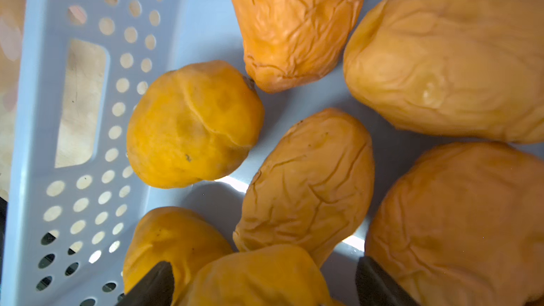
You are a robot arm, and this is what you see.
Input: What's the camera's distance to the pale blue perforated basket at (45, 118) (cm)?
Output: 11.9 centimetres.
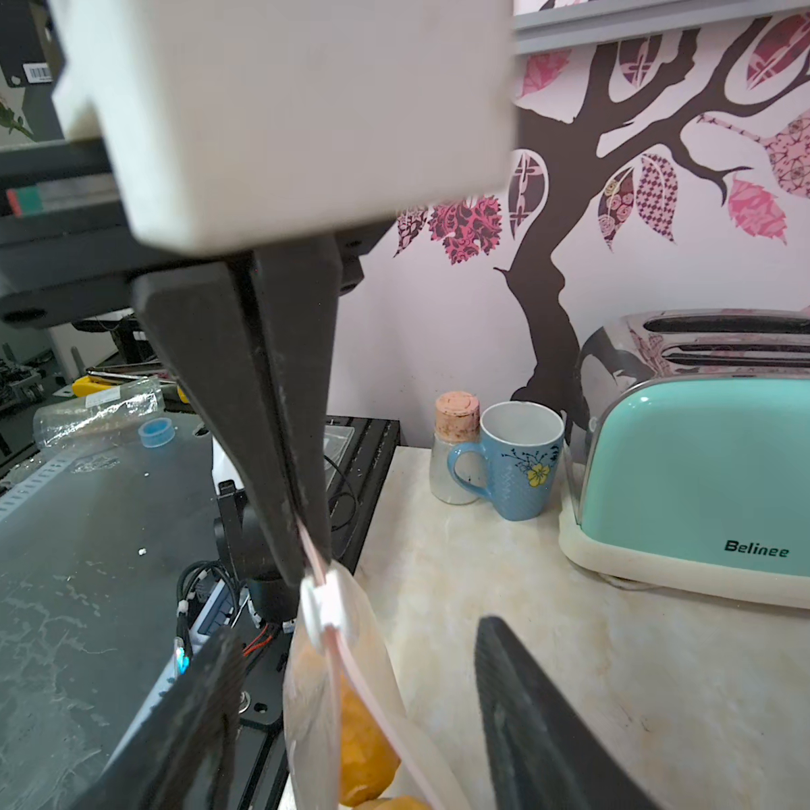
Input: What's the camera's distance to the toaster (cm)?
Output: 34.2 centimetres.
